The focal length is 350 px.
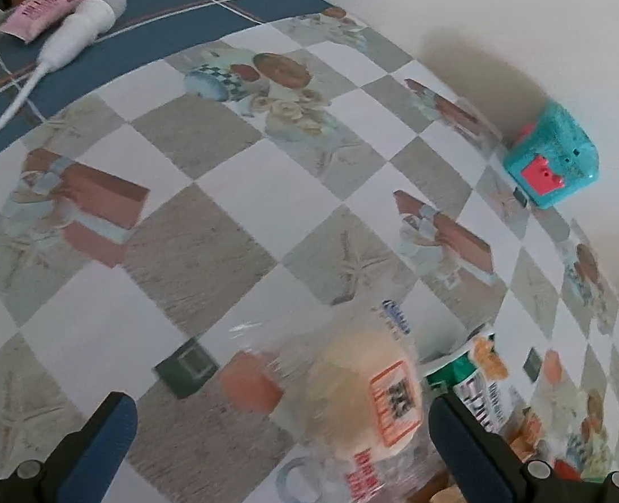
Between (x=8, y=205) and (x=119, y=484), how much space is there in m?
0.161

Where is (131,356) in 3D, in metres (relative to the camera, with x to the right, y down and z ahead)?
(-0.079, 0.046, 0.136)

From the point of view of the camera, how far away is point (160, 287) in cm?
15.5

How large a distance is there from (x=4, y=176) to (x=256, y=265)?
167mm

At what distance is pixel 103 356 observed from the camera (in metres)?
0.131

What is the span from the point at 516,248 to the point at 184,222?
0.863 ft

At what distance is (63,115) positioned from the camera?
0.582ft

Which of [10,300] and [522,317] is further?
[522,317]

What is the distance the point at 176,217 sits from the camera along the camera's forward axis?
17.3 centimetres

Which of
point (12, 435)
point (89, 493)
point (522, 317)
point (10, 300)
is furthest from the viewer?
point (522, 317)

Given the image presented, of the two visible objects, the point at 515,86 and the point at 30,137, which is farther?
the point at 515,86

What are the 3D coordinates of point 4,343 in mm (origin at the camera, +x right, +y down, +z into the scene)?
(-144, 38, 113)

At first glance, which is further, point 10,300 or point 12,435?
point 10,300

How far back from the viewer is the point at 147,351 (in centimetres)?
14.0

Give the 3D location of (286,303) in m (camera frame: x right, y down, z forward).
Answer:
(-0.011, 0.026, 0.173)

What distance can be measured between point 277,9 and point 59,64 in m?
0.235

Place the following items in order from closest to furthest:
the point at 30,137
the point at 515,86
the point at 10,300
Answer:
the point at 10,300 < the point at 30,137 < the point at 515,86

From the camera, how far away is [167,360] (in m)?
0.141

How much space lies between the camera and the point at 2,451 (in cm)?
9.1

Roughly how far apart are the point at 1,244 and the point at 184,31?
0.770ft

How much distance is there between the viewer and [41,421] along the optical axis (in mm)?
106

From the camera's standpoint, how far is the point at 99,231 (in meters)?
0.155

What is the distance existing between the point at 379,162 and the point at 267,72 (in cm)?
11.5
